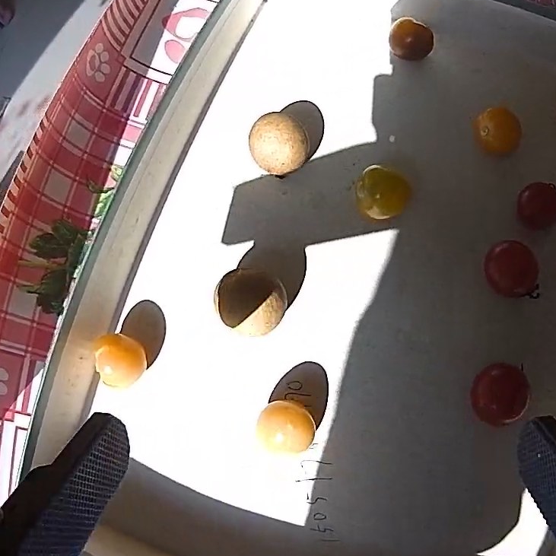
For someone facing the lens head-on, which arm, right or left, could reach the white tray at pixel (398, 544) without crossing their body?
Answer: Left
Reading the image from its right edge, does the red cherry tomato at pixel (500, 393) come later than the kiwi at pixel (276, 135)?
Answer: No
Would the claim 'the red cherry tomato at pixel (500, 393) sits to the left of the kiwi from the camera's view' be accurate?
Answer: No
If the white tray at pixel (398, 544) were pushed to the left in the image, would it end up nearer the photo's centre?
Answer: Yes
